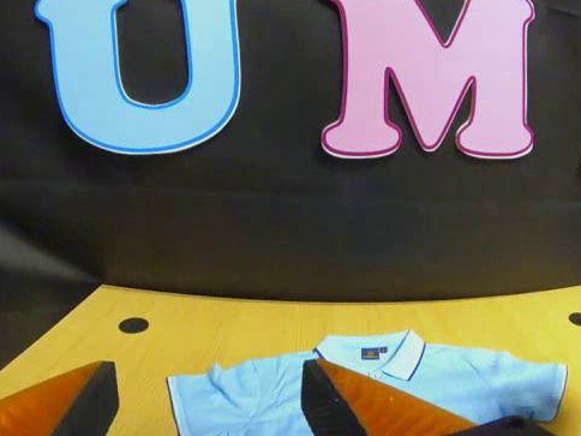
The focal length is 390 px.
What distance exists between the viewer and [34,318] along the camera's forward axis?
63.5cm

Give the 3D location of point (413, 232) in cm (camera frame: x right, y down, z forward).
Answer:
(19.5, 2.7, 58.5)

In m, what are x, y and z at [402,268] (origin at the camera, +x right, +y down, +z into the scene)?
(0.189, 0.095, 0.618)

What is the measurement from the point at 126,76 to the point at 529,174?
0.64 meters

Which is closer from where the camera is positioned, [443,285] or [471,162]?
[471,162]

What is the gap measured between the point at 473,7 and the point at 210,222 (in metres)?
0.55

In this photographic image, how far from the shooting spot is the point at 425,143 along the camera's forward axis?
0.51m

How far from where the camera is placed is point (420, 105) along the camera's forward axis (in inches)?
19.49

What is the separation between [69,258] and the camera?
2.015 ft

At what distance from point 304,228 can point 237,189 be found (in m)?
0.12

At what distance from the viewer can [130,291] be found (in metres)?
0.66

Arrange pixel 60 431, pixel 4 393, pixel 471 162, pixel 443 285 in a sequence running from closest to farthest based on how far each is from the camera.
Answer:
pixel 60 431
pixel 4 393
pixel 471 162
pixel 443 285

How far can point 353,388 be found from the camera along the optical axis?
12.9 centimetres

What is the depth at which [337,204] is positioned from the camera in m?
0.56

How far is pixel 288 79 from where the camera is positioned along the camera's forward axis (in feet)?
1.59

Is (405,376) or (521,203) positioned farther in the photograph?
(521,203)

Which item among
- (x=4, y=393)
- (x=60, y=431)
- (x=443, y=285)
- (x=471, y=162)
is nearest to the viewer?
(x=60, y=431)

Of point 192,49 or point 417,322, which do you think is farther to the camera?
point 417,322

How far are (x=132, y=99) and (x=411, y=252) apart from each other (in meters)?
0.50

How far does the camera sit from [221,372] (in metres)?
0.47

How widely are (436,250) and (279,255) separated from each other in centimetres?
25.9

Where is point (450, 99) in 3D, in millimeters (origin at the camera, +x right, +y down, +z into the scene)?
(236, -183, 492)

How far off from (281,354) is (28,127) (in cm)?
56.0
